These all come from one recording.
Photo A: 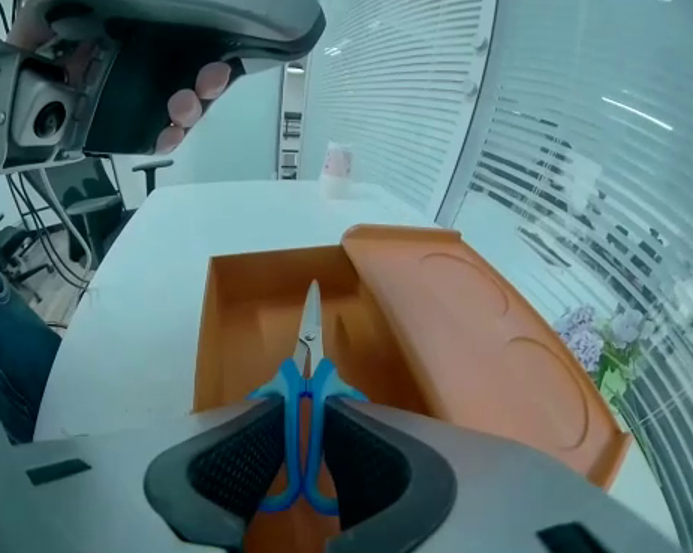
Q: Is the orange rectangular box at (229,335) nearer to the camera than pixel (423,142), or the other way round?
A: The orange rectangular box at (229,335)
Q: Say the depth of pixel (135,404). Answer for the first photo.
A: About 10.2cm
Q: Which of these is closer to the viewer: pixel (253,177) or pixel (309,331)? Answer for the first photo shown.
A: Pixel (309,331)
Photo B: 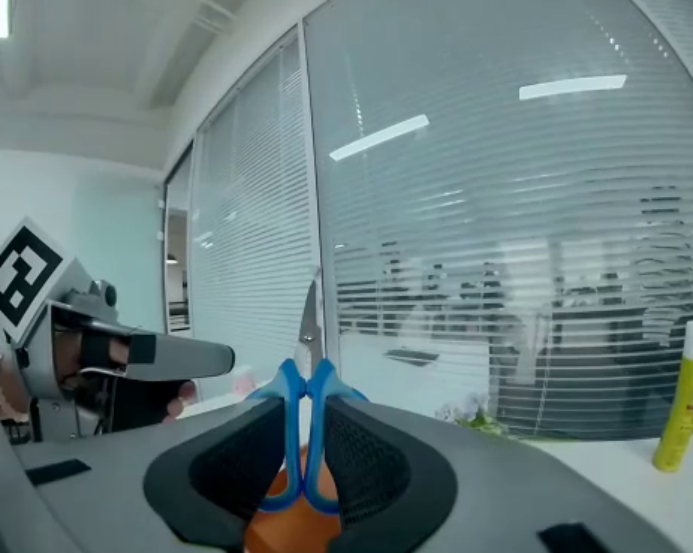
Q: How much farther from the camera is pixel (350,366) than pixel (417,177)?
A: About 8.9cm
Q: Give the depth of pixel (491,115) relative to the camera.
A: About 39.8cm
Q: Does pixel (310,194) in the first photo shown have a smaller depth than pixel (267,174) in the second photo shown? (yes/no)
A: Yes
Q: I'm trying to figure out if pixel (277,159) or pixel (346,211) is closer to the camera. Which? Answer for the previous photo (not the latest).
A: Pixel (346,211)
